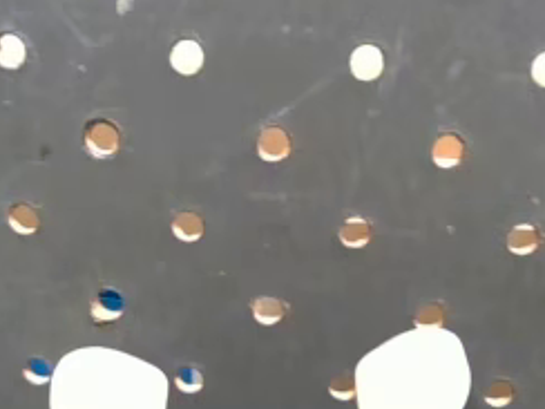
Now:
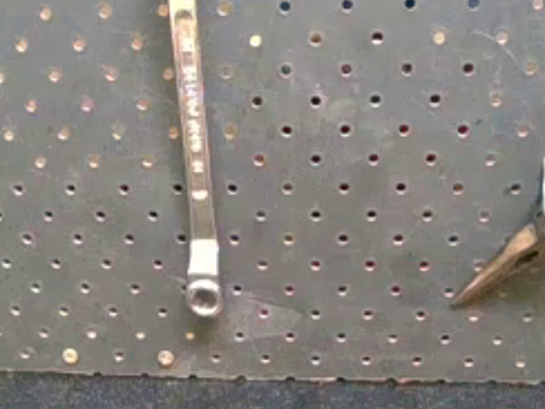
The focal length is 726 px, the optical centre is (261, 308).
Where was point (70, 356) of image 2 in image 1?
out of view
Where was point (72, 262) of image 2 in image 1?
out of view
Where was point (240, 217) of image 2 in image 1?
out of view
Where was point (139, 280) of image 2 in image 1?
out of view
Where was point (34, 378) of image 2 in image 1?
out of view
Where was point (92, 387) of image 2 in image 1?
out of view
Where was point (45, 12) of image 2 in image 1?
out of view
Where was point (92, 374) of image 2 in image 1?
out of view
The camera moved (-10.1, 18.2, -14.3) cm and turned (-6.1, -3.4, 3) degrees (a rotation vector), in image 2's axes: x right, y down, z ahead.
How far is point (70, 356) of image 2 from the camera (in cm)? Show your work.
Match in image 1: out of view, so can't triangulate
Estimated depth ≈ 39.2 cm
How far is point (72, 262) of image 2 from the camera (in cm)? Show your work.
Match in image 1: out of view, so can't triangulate
Estimated depth ≈ 36.7 cm
